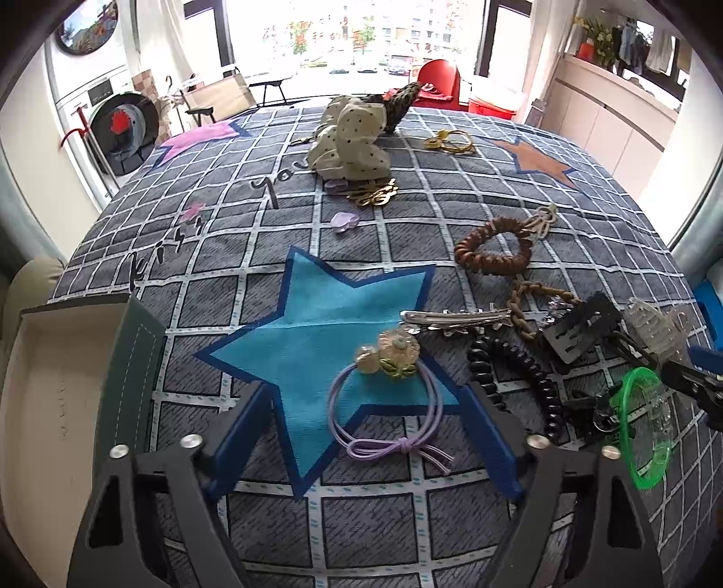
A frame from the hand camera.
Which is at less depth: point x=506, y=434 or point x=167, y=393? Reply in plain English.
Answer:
Point x=506, y=434 is the nearer one.
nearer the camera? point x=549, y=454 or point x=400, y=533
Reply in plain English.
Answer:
The nearer one is point x=549, y=454.
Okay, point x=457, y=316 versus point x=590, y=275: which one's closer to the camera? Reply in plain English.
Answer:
Point x=457, y=316 is closer.
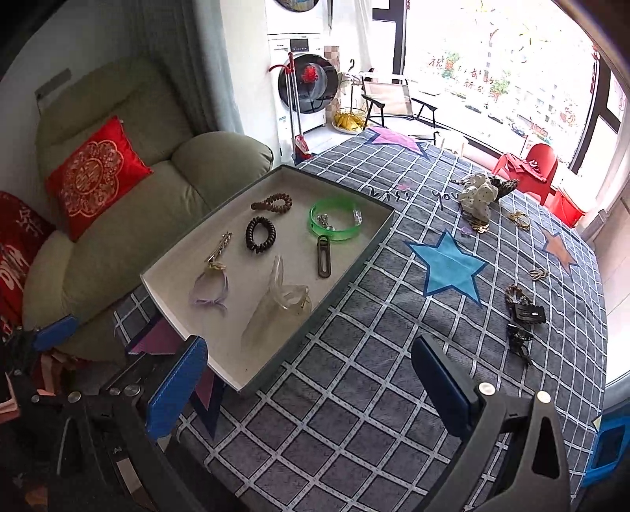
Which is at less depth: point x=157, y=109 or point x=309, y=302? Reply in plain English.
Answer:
Point x=309, y=302 is the nearer one.
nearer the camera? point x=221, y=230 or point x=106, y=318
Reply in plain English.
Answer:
The nearer one is point x=221, y=230.
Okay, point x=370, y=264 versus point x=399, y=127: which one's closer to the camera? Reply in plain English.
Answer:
Point x=370, y=264 is closer.
